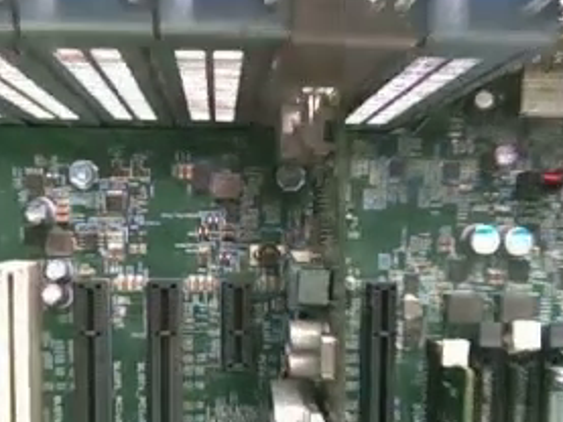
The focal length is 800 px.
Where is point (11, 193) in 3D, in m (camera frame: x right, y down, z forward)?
(-0.075, -0.005, 0.224)

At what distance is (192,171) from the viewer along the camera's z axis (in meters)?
0.229

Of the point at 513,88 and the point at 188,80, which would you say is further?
the point at 513,88

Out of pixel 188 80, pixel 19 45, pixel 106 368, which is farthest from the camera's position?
pixel 106 368

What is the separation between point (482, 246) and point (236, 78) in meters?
0.103

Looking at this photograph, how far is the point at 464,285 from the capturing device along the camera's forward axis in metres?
0.234

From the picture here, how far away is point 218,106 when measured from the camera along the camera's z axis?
7.65 inches

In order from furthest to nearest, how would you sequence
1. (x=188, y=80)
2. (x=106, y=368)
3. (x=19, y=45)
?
(x=106, y=368), (x=188, y=80), (x=19, y=45)

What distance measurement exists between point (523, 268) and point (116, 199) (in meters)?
0.119

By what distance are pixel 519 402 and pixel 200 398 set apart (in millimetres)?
94

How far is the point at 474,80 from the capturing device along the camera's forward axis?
0.162 meters

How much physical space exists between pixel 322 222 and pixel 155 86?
0.076 metres

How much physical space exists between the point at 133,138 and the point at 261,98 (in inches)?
2.25

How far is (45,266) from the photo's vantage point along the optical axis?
22.3 centimetres

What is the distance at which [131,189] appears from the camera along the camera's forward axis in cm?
22.7

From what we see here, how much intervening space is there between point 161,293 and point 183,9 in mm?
119

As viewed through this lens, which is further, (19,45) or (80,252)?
(80,252)

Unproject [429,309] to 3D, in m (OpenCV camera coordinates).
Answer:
(0.043, 0.029, 0.232)

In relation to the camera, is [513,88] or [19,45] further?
[513,88]

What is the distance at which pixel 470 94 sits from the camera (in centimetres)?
23.4

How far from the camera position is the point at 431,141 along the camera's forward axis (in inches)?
9.23

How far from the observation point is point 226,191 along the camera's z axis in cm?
22.9

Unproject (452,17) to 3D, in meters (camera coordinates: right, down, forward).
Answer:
(0.026, -0.029, 0.125)
